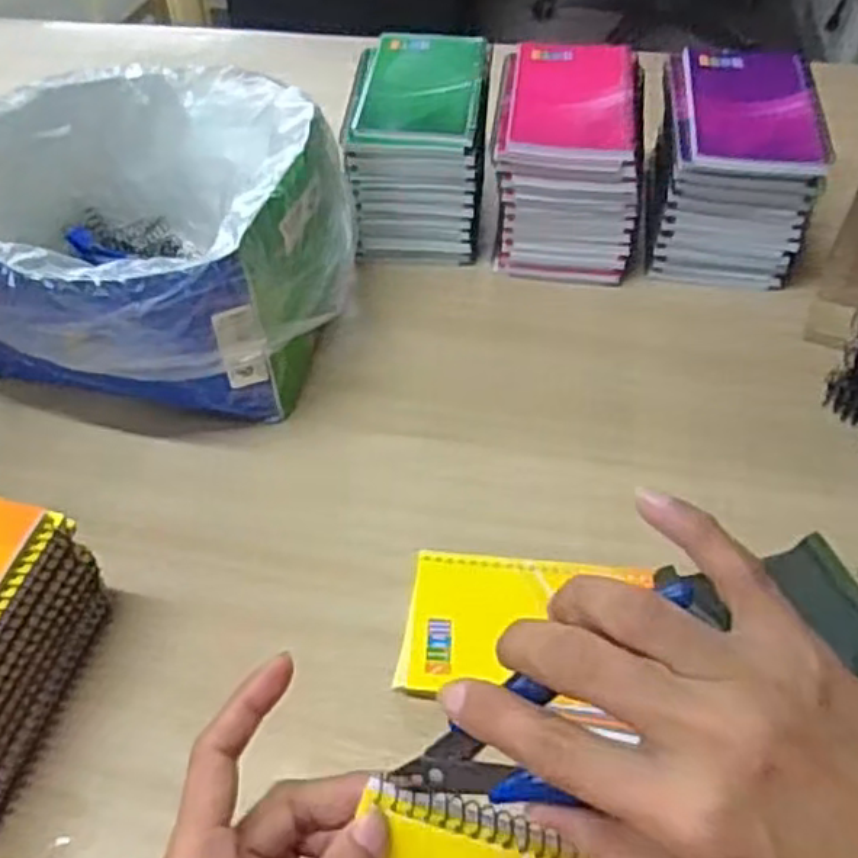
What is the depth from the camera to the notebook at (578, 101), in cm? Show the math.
Opposite edges: (502, 100), (637, 100)
Actual size across the view ≈ 9.2 cm
Apparent size = 637 - 502 = 135 px
Focal length ≈ 920 px
Depth = focal length · actual size / apparent size = 920 · 9.2 / 135 = 62.7 cm
